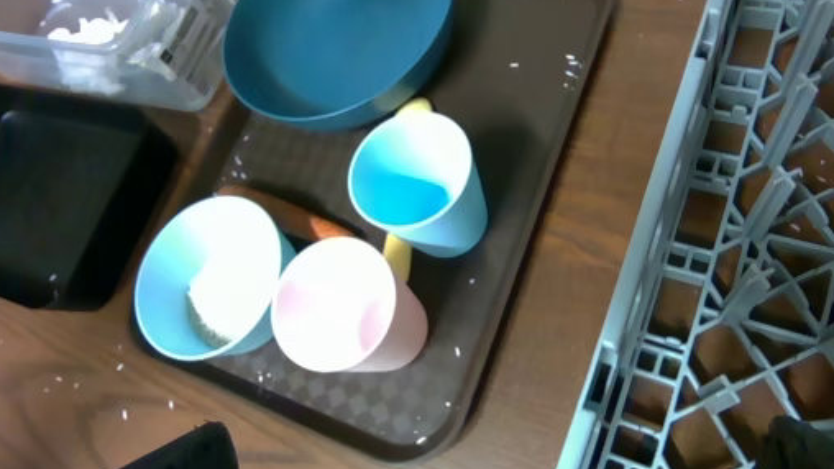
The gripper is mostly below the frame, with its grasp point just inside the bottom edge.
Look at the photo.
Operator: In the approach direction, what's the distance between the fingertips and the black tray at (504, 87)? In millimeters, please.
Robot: 364 mm.
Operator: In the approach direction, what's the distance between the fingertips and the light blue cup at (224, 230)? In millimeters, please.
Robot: 305 mm.
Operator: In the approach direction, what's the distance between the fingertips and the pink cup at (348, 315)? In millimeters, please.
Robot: 244 mm.
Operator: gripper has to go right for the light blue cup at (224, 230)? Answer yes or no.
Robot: No.
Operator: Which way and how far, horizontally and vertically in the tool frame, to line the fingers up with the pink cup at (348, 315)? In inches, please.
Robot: Left: 3.8 in, down: 4.2 in.
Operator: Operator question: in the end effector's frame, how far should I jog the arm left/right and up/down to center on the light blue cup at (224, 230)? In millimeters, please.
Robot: Left: 202 mm, down: 68 mm.
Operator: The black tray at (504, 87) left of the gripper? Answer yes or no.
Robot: No.
